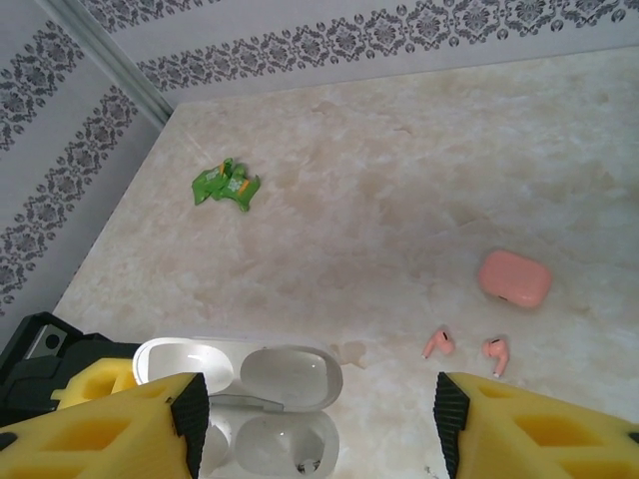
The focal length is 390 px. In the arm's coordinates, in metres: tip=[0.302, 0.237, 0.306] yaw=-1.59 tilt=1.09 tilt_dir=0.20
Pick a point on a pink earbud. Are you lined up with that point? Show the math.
Pink earbud: at (495, 348)
Where the gripper would land if lowered straight down: (461, 471)
Error right in the picture ≈ 0.048 m
Error up in the picture ≈ 0.092 m
Picture right, in the arm's axes = (cos(yaw), sin(yaw)) = (cos(-1.59), sin(-1.59)) = (-0.019, -1.000)
Picture up, in the arm's axes = (-sin(yaw), cos(yaw)) = (1.000, -0.019)
Move = error right × picture right + error up × picture up = 0.048 × (-0.019, -1.000) + 0.092 × (1.000, -0.019) = (0.091, -0.050) m
Goal = tip + move = (0.302, 0.237) + (0.091, -0.050) = (0.393, 0.187) m
Length of the move = √(0.091² + (-0.050)²) = 0.104 m
Lined up (within 0.02 m)? 0.104 ≥ 0.02, so no
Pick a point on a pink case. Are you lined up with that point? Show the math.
Pink case: at (511, 276)
Where the gripper would land if lowered straight down: (461, 471)
Error right in the picture ≈ 0.078 m
Error up in the picture ≈ 0.154 m
Picture right, in the arm's axes = (cos(yaw), sin(yaw)) = (cos(-1.59), sin(-1.59)) = (-0.019, -1.000)
Picture up, in the arm's axes = (-sin(yaw), cos(yaw)) = (1.000, -0.019)
Move = error right × picture right + error up × picture up = 0.078 × (-0.019, -1.000) + 0.154 × (1.000, -0.019) = (0.153, -0.081) m
Goal = tip + move = (0.302, 0.237) + (0.153, -0.081) = (0.455, 0.156) m
Length of the move = √(0.153² + (-0.081)²) = 0.173 m
Lined up (within 0.02 m)? 0.173 ≥ 0.02, so no
